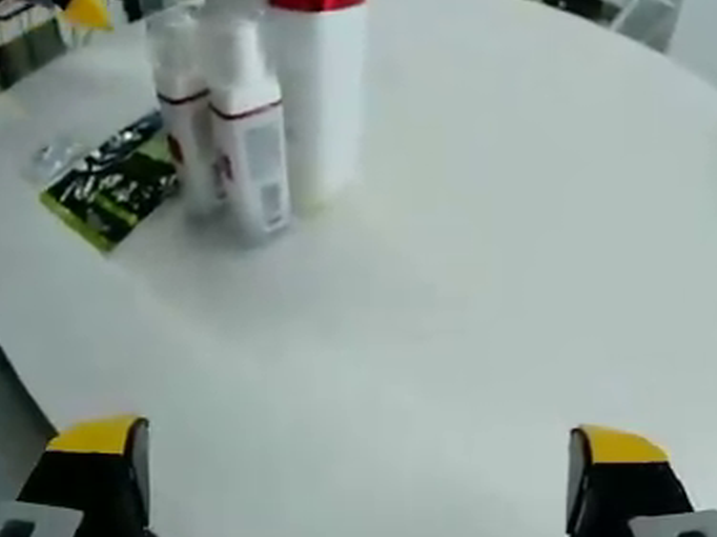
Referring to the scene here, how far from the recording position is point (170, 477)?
0.135 metres

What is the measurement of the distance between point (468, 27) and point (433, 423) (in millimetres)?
588

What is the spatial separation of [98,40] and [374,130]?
541mm

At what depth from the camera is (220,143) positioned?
16.7 centimetres

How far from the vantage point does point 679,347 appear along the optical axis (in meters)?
0.184

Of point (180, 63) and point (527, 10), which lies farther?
point (527, 10)

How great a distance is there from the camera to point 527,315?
0.197 m

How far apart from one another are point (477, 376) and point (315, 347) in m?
0.075

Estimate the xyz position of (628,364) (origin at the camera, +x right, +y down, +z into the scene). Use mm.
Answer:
(146, 54, 178)

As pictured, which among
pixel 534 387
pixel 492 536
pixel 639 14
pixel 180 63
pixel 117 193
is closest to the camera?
pixel 492 536

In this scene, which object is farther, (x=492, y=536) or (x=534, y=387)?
(x=534, y=387)

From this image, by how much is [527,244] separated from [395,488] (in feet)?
0.524

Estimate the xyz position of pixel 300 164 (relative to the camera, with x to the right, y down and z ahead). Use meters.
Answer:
(-0.030, -0.054, 0.203)

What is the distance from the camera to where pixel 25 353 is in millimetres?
157

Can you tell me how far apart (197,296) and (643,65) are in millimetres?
849

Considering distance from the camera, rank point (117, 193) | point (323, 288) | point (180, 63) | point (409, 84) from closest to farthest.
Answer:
point (180, 63), point (323, 288), point (117, 193), point (409, 84)

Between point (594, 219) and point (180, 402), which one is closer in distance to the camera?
point (180, 402)

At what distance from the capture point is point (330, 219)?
9.14 inches

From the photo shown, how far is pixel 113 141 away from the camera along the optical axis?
275 mm

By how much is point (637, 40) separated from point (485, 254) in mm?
1966

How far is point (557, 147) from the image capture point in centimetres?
30.7

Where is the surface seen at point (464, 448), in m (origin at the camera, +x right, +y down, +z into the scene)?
(0.044, 0.076, 0.153)

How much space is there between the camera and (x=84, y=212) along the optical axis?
0.736ft
